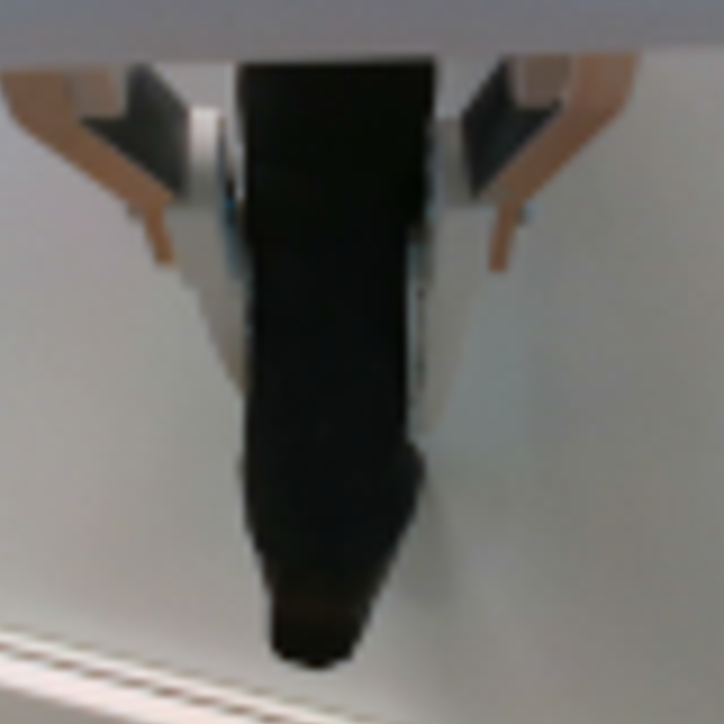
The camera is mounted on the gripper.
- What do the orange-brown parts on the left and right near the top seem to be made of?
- They seem to be made of plastic.
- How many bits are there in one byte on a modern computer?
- Eight bits
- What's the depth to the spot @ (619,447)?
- 232 mm
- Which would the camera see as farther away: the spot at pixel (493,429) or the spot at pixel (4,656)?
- The spot at pixel (4,656)
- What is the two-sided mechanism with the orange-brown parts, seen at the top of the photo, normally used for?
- It is normally used for gripping and holding objects.
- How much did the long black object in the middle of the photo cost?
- The photo can't tell us.
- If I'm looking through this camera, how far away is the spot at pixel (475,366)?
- 233 mm
